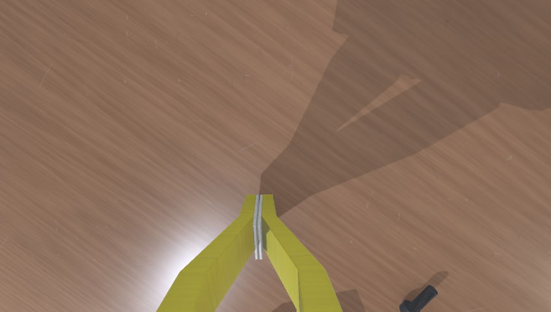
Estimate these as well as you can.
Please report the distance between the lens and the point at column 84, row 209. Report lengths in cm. 18.5
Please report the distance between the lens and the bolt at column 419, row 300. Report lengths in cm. 14.4
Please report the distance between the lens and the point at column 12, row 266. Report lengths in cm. 22.3
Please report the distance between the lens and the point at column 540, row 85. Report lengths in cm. 10.9
